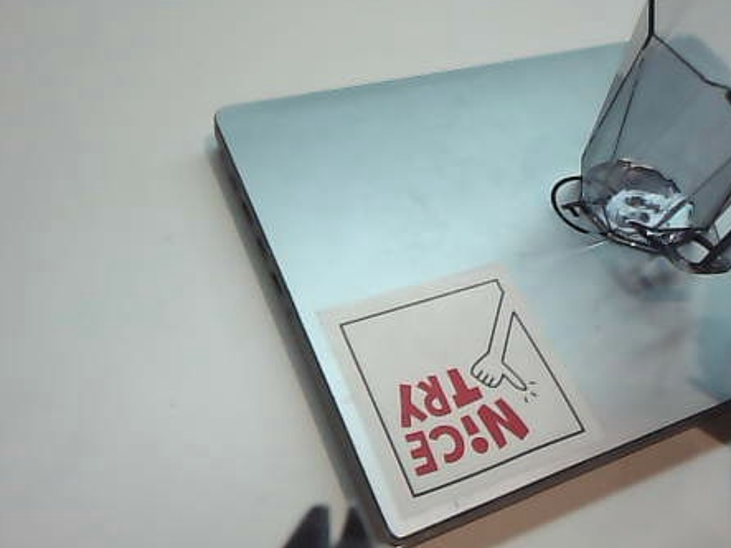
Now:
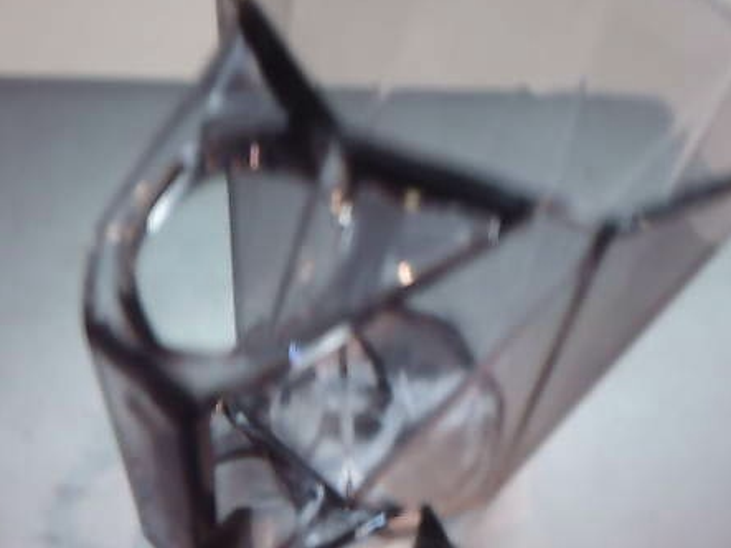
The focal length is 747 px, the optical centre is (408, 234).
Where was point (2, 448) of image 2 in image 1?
[488, 245]
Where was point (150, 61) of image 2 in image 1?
[404, 58]
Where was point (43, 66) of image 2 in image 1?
[355, 71]
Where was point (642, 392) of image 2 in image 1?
hidden
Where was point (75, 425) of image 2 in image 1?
[508, 233]
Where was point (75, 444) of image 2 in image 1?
[513, 240]
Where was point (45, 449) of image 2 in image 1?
[503, 244]
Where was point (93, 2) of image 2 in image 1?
[352, 25]
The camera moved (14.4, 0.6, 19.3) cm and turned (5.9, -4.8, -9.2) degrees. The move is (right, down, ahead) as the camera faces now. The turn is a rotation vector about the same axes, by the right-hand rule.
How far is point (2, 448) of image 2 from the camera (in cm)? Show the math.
Match in image 1: (488, 245)
Lens distortion: small
With the camera's turn undone = (488, 245) rotated by (-5.9, 4.8, 9.2) degrees = (544, 341)
Shift in x = 544 - 2 = 542 px
Pixels from centre = 544 - 408 = 136 px
Depth = (focal length × move right - pixels from centre × move ahead) / shift = (747 × 14.4 - 136 × 19.3) / 542 = (10756.8 - 2624.8) / 542 = 8132 / 542 = 15.0 cm
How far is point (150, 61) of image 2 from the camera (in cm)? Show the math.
Match in image 1: (404, 58)
Lens distortion: small
With the camera's turn undone = (404, 58) rotated by (-5.9, 4.8, 9.2) degrees = (488, 143)
Shift in x = 488 - 150 = 338 px
Pixels from centre = 488 - 408 = 80 px
Depth = (focal length × move right - pixels from centre × move ahead) / shift = (747 × 14.4 - 80 × 19.3) / 338 = (10756.8 - 1544) / 338 = 9212.8 / 338 = 27.3 cm
